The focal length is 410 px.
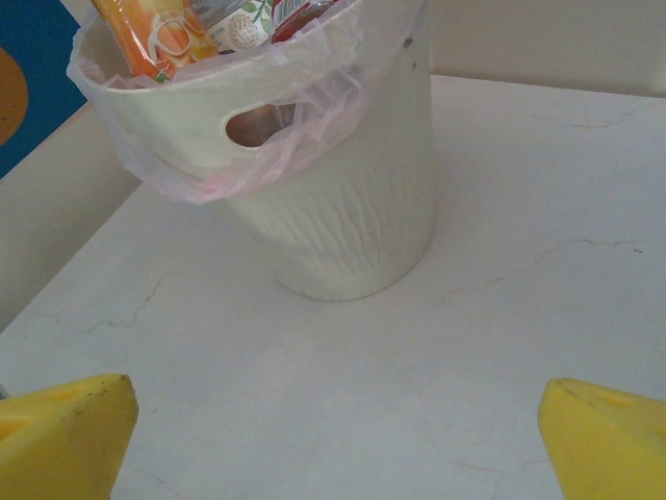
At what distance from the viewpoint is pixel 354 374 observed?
0.41 metres

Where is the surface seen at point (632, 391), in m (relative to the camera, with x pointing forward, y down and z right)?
(0.332, 0.116, 0.248)

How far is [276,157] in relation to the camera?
0.27m

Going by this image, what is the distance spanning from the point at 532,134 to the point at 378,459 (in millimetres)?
420

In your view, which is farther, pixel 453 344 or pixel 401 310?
pixel 401 310

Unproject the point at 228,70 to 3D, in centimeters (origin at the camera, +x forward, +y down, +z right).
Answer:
(22.3, -9.8, -5.6)

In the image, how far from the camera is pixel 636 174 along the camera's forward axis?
0.44 m

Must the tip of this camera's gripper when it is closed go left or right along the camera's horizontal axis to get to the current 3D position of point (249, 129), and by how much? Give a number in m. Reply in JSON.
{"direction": "left", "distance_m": 0.052}

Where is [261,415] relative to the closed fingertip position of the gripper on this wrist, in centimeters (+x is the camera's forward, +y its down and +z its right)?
(31.8, 13.3, -7.1)

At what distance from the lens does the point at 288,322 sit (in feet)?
1.52

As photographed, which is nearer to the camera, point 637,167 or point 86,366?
point 637,167

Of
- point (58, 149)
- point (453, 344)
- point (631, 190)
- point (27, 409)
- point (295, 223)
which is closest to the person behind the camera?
point (27, 409)

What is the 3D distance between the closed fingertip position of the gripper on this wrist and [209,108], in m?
0.20

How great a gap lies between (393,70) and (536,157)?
0.31 metres

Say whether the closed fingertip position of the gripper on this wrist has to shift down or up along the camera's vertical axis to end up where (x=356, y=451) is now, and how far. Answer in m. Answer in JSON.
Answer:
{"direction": "down", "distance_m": 0.148}

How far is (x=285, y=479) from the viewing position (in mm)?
371

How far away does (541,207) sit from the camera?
1.477 ft

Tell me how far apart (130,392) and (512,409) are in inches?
13.57

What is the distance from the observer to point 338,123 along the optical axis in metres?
0.25

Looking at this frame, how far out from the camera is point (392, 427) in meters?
0.37

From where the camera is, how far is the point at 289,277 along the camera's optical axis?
17.50 inches

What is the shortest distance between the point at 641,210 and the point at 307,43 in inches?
15.46

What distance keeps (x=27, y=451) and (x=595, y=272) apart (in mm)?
450

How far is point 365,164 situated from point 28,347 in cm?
55.5

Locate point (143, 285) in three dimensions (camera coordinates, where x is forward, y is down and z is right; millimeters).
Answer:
(564, 50, -260)

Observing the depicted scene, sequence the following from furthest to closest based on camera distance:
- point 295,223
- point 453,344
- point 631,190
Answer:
point 631,190
point 453,344
point 295,223

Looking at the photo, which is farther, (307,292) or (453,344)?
(307,292)
